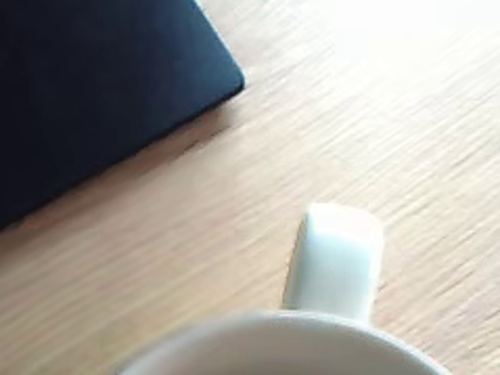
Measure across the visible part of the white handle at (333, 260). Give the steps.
Real size ~ 1.6 cm
Opposite edges: (294, 252), (380, 271)
Size in the image = sqrt((380 - 294)**2 + (271 - 252)**2) = 88 px
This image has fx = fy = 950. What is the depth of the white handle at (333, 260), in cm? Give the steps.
Distance = focal length * real size / size in the image = 950 * 1.6 / 88 = 17.3 cm
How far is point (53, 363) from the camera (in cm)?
23.3
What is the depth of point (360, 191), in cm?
24.6
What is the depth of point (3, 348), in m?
0.23
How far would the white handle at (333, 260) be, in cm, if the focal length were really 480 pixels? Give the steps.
Distance = focal length * real size / size in the image = 480 * 1.6 / 88 = 8.7 cm
